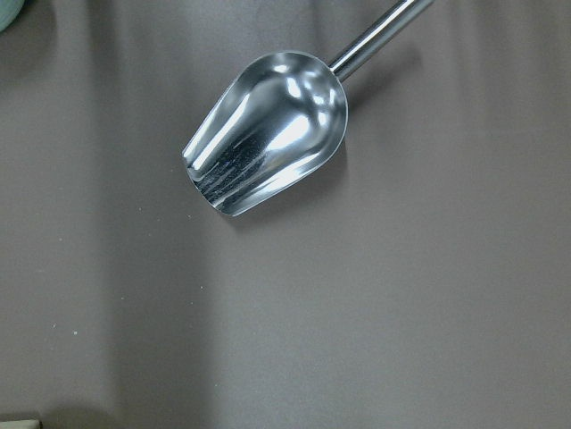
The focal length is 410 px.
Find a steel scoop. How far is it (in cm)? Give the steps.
Location: (268, 134)
Edge pixels: (273, 53), (346, 127)
Size in pixels = √((346 - 273)² + (127 - 53)²) = 104 px
Physical size ≈ 8.1 cm
Distance from the camera = focal length · physical size / size in pixels = 410 · 8.1 / 104 = 31.9 cm
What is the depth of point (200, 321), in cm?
35.9
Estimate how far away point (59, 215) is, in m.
0.359
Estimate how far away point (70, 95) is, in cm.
35.9
